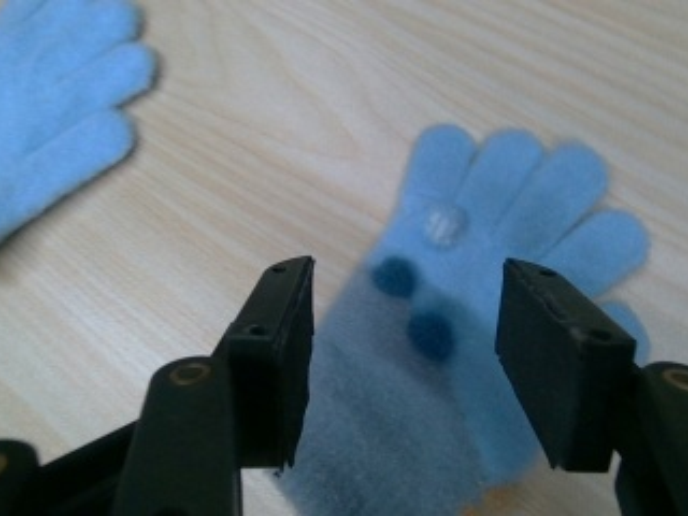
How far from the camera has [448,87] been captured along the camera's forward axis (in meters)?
0.16

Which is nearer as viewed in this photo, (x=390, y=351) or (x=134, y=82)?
(x=390, y=351)

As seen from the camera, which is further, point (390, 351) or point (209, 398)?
point (390, 351)

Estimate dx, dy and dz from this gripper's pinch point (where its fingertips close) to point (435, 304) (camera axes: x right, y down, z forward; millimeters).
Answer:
(14, 7, 23)

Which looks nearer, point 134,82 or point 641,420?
point 641,420

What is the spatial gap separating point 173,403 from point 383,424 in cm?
8.6

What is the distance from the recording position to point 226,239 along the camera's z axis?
0.16m

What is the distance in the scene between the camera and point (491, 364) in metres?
0.13

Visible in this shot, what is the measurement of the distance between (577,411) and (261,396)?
48 millimetres

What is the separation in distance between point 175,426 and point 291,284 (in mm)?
37

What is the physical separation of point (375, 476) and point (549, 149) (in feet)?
0.37

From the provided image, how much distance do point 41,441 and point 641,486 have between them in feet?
0.56

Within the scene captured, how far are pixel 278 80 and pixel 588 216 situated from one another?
114mm

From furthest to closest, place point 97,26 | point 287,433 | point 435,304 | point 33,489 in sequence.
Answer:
point 97,26 → point 435,304 → point 287,433 → point 33,489

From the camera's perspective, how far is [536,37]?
0.15 metres

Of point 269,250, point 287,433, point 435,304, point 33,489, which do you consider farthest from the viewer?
point 269,250

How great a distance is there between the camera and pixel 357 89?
0.16 metres

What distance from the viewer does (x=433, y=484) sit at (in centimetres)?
13.0

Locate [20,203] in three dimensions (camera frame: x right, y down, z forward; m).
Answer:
(-0.111, -0.019, 0.163)

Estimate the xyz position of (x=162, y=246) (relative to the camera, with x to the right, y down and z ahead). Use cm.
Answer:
(-6.2, -0.4, 16.2)

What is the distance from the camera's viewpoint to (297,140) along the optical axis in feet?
0.53

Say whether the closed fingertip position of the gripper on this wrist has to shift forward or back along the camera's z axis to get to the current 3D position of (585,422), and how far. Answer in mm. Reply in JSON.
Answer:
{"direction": "back", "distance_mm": 43}

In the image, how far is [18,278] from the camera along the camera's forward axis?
6.63 inches

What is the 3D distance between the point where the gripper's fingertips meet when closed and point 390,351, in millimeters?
32

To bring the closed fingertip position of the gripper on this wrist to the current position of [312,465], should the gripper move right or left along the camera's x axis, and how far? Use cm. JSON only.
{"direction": "left", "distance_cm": 2.2}

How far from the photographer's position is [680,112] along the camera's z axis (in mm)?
143

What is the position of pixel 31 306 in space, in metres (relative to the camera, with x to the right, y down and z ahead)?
(-0.109, 0.017, 0.165)
